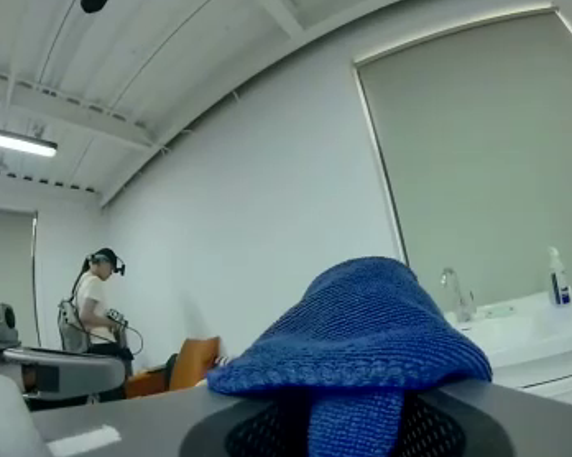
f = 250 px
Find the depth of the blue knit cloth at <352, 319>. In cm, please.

Somewhere near 8.3 cm.

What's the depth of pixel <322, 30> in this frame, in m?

I'd estimate 1.411 m.

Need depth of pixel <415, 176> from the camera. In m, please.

Estimated at 1.249 m.

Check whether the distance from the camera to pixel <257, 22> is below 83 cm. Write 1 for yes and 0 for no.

0

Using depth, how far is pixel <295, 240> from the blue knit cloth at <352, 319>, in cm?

About 143.5 cm, straight-line.

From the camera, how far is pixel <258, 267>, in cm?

Estimated at 166.9 cm.

